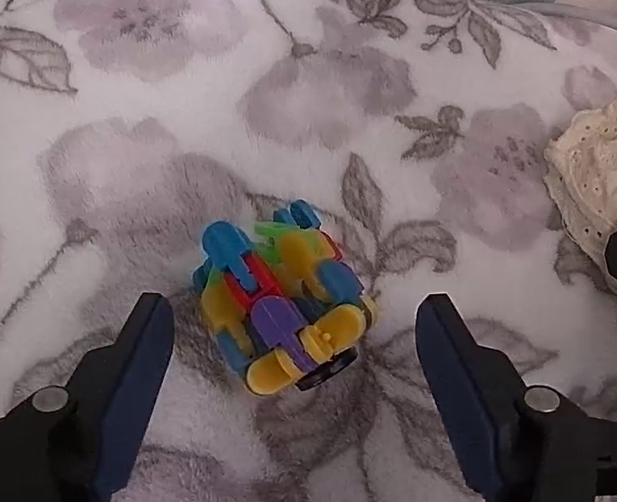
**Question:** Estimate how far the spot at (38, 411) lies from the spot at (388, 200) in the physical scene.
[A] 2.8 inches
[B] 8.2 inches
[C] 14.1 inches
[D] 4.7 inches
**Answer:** D

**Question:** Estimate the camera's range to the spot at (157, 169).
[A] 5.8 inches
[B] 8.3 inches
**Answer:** A

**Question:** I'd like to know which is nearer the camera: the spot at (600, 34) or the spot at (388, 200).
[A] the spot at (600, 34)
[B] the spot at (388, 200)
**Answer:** B

